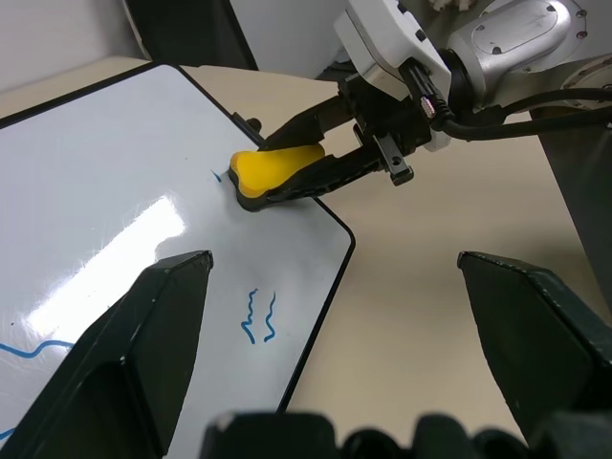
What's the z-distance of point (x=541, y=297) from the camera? The depth is 70 mm.
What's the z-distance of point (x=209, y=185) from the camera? The depth is 240 mm.
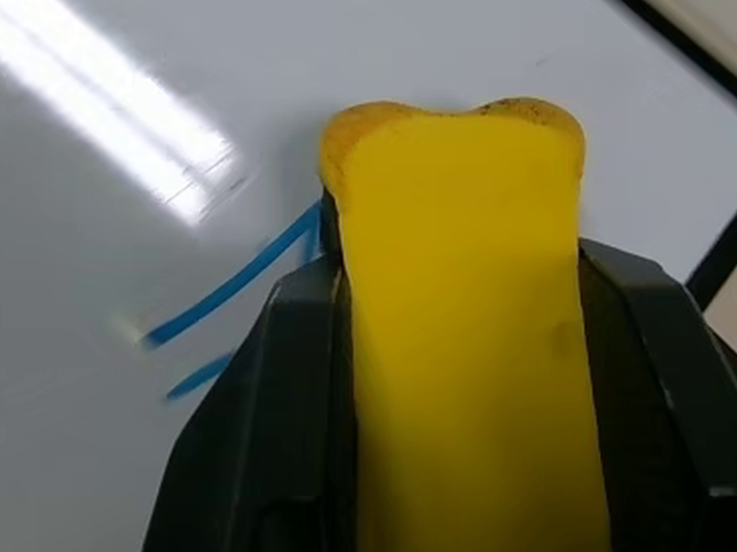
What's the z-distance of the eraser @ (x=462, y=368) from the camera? The depth is 87 mm.
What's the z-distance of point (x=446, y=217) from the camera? The depth is 93 mm.
